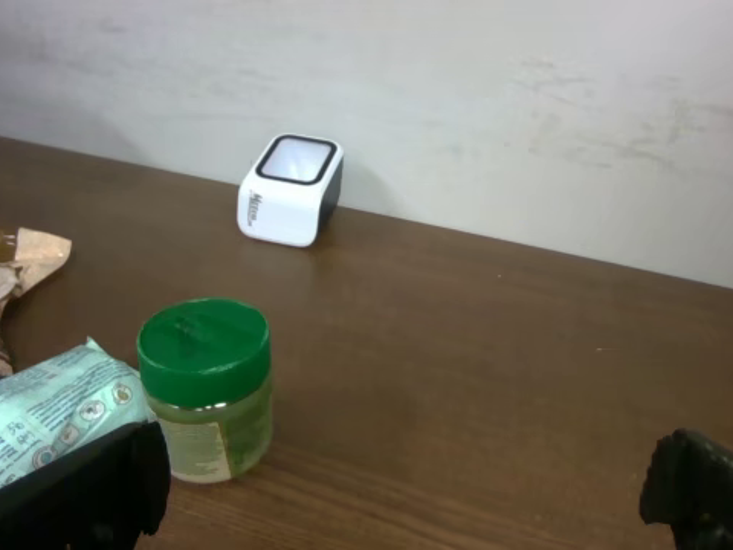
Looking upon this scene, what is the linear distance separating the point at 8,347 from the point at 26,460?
14.7cm

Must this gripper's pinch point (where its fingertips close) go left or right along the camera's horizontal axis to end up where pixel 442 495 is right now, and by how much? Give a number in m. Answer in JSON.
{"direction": "right", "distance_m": 0.038}

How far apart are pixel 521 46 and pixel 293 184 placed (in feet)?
0.924

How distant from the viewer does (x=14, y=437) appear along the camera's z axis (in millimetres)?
264

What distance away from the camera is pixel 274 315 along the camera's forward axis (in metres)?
0.437

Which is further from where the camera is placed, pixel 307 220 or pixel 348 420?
pixel 307 220

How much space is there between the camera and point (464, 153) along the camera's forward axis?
58.1cm

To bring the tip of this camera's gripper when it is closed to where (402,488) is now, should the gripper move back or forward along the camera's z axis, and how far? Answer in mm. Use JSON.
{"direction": "forward", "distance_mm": 198}

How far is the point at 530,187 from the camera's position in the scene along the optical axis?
576mm

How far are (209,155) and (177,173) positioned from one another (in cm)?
5.9

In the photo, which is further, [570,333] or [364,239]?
[364,239]

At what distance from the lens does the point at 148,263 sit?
0.493 m

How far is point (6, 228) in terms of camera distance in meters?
0.474

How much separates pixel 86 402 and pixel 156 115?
1.637 feet

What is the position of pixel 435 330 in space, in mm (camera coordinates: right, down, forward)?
(62, 49, 435)

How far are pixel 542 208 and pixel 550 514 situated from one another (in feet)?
1.269

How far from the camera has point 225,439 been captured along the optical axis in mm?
265

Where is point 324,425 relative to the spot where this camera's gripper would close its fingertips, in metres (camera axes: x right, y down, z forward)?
(-0.034, 0.065, 0.237)

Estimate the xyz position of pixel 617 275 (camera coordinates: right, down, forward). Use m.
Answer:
(0.294, 0.001, 0.558)

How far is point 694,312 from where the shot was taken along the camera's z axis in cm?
50.0

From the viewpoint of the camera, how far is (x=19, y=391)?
284 mm

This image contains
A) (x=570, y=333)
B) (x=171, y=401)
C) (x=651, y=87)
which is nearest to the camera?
(x=171, y=401)

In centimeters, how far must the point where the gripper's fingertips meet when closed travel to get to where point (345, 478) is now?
22.0

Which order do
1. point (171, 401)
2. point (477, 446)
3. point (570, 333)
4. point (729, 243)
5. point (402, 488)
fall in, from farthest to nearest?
point (729, 243) → point (570, 333) → point (477, 446) → point (402, 488) → point (171, 401)

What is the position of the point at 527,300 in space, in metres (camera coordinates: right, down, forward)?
(0.164, 0.026, 0.493)

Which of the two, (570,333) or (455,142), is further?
(455,142)

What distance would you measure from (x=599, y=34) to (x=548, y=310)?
11.20 inches
